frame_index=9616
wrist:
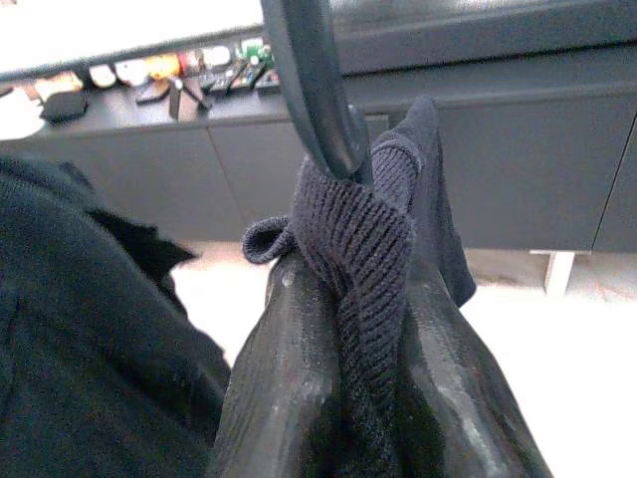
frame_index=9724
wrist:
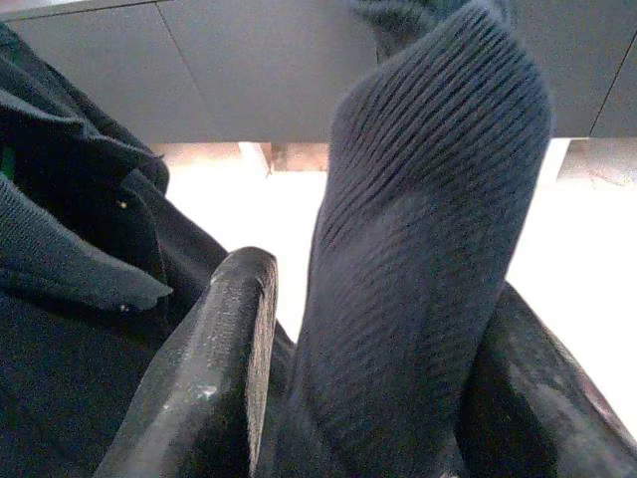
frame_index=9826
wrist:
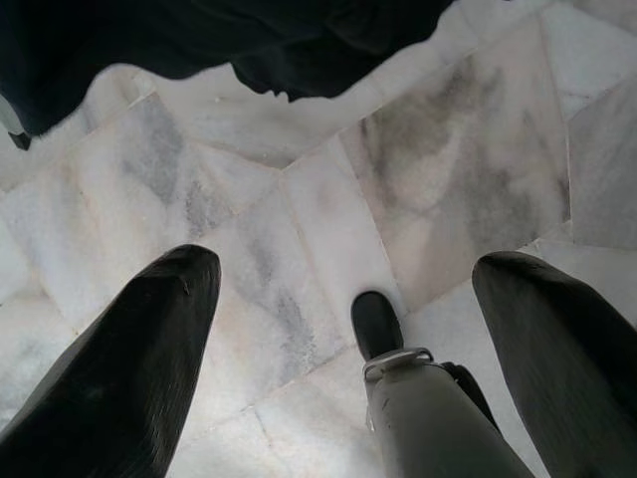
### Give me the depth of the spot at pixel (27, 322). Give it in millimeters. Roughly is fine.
695

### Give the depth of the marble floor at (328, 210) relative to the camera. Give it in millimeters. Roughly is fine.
649

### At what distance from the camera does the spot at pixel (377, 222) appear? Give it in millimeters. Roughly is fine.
643

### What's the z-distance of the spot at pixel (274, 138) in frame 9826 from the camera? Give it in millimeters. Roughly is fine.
656

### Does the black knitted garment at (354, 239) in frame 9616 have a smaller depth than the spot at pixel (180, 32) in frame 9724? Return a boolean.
true

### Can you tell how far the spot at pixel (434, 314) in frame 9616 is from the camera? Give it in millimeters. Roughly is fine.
63

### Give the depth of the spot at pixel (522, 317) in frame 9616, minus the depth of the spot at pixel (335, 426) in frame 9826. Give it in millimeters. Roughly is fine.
260

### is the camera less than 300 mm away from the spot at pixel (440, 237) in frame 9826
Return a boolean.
false

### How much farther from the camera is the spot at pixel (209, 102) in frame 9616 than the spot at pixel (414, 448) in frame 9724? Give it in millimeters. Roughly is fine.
780

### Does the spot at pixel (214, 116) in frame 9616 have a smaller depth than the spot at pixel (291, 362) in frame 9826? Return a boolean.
false

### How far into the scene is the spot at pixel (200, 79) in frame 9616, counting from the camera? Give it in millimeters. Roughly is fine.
925

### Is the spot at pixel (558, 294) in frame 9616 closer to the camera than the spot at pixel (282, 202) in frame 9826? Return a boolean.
false

